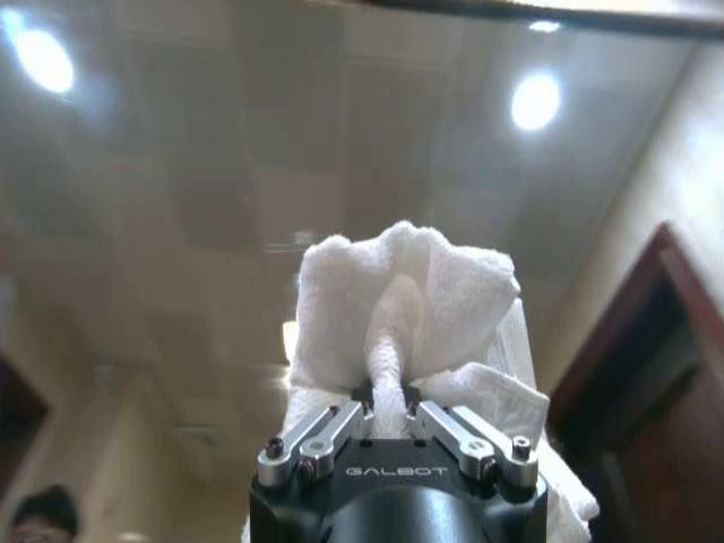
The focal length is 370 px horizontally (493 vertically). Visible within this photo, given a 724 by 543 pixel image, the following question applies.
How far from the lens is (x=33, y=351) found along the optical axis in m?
1.383

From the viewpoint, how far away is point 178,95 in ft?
3.171

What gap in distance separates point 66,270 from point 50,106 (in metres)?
0.509

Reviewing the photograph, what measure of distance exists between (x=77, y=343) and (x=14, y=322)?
0.231 m

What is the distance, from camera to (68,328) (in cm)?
147.1

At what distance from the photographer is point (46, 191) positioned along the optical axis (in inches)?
44.32

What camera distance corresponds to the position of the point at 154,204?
3.780 ft

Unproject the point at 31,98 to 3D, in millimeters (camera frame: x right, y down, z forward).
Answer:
(-897, -353, 974)

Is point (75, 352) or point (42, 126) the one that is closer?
point (42, 126)

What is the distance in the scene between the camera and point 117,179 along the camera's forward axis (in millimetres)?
1105

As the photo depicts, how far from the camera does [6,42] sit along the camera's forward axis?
2.955 ft

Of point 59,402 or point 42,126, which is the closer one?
point 42,126

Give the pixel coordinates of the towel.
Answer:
(407, 311)

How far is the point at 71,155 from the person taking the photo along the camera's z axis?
41.77 inches

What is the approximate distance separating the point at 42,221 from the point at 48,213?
0.038 metres

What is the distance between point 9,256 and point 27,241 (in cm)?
10.7

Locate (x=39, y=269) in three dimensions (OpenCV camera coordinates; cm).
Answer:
(-116.9, -1.4, 129.6)
